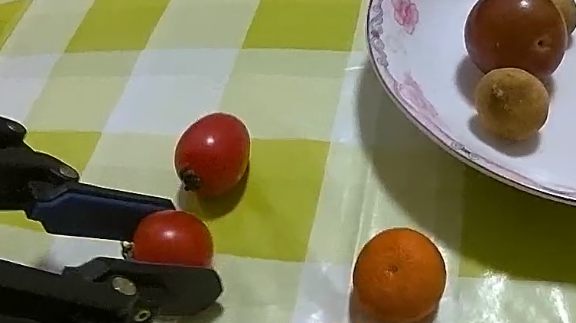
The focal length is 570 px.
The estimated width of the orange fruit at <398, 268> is three centimetres.
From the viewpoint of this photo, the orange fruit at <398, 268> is eighteen centimetres away.
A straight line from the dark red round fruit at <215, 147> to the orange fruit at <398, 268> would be nine centimetres long.
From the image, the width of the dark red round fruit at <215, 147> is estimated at three centimetres.
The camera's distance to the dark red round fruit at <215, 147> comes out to twenty-one centimetres.
